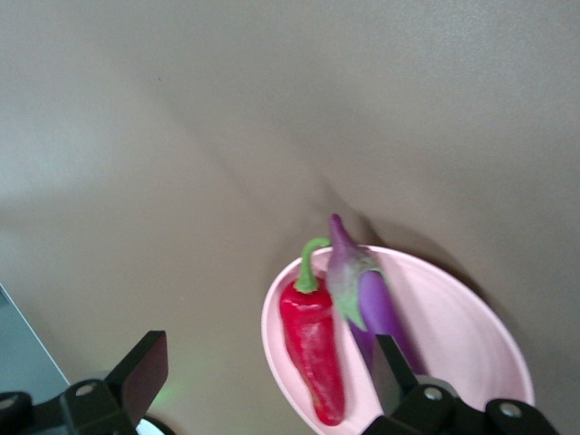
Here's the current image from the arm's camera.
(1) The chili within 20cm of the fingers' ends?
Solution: Yes.
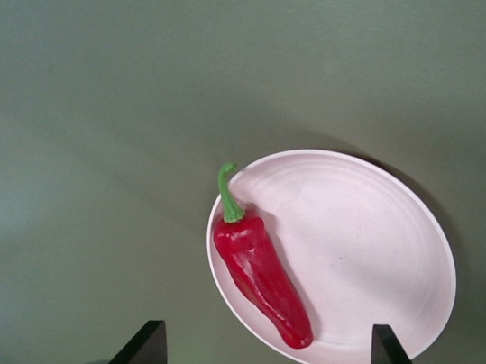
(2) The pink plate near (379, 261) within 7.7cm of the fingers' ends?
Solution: No.
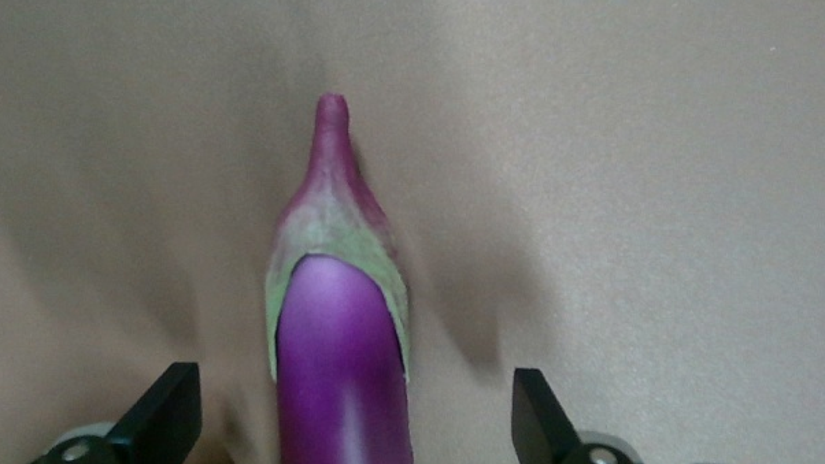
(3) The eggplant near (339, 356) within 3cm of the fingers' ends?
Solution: No.
